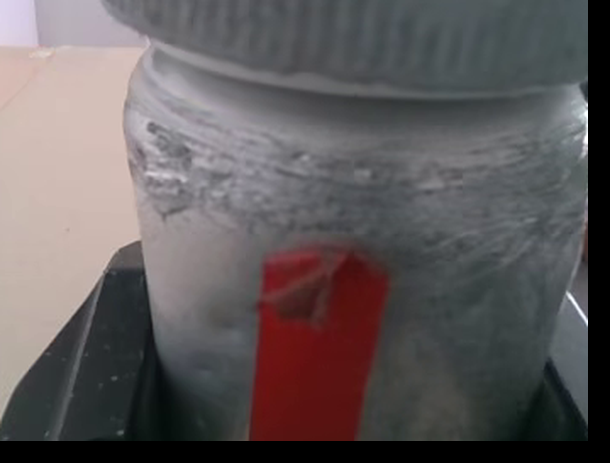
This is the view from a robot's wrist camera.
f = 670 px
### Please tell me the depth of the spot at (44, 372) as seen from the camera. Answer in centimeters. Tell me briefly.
6.4 centimeters from the camera.

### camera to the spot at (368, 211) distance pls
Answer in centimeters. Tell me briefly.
Roughly 5.5 centimeters.

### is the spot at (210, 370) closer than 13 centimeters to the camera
Yes

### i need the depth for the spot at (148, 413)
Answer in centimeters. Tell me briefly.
Roughly 6.4 centimeters from the viewpoint.

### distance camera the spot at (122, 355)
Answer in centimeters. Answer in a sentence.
I'd say 6.5 centimeters.

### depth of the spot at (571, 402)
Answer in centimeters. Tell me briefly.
6.5 centimeters or so.

